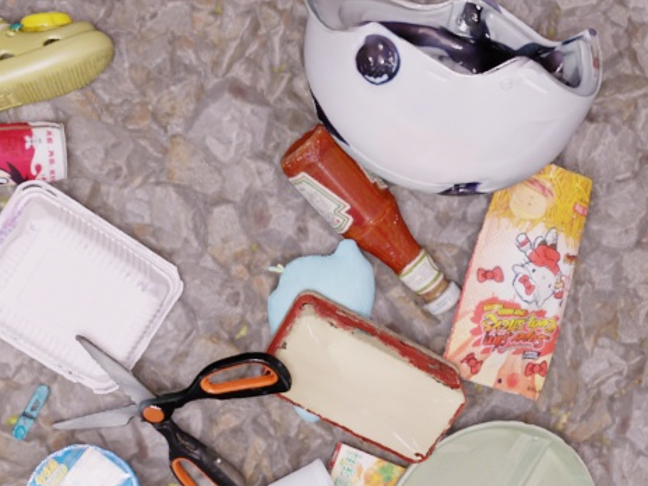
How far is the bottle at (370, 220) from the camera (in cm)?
116.4
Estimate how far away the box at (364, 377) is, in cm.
111.7
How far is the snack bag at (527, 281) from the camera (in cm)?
117.7
